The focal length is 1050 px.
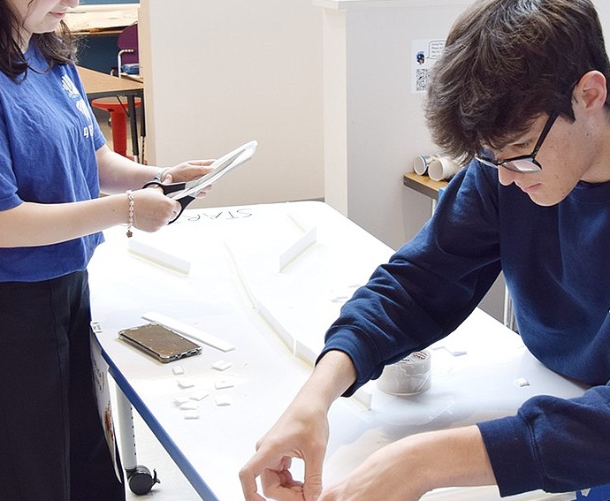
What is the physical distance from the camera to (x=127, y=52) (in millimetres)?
7268

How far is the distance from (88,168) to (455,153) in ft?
2.57

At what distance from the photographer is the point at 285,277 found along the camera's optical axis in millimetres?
2068

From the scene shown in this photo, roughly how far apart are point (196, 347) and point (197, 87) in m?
2.70

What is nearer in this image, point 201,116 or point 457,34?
point 457,34

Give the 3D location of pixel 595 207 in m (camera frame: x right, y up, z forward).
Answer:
(0.40, 0.06, 1.42)

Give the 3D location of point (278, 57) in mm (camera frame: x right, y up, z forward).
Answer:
(-108, 804, 4399)

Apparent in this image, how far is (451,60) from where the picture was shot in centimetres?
129

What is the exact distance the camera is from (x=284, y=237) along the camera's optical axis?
232cm

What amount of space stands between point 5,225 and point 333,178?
1.92 m

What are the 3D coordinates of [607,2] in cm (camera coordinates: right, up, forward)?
(102, 84, 350)

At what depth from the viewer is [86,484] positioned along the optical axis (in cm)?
197

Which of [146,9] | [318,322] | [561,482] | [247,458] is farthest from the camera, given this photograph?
[146,9]

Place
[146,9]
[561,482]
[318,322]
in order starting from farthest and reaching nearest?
[146,9] → [318,322] → [561,482]

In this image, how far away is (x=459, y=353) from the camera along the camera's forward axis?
1665 mm

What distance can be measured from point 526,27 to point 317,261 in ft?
3.24

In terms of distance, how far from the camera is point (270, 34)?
4.36 metres

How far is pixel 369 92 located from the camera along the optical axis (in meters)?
3.24

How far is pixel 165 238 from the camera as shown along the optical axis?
7.67ft

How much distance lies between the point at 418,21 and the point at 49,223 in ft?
6.27

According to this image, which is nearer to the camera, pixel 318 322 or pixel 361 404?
pixel 361 404

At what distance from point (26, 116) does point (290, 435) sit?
0.70 meters

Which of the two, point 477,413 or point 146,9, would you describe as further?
point 146,9
